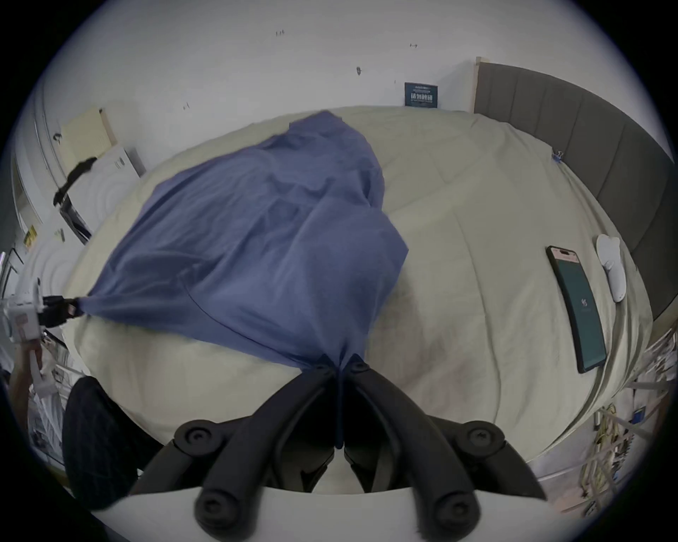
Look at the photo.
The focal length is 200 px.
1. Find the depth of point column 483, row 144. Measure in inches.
12.6 inches
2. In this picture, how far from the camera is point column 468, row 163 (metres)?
0.271 metres
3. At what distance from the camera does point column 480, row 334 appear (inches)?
5.1 inches
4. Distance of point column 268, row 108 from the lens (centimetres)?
77.2 centimetres
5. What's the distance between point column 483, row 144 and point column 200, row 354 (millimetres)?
612 millimetres
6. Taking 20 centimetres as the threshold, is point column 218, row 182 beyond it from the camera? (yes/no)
yes
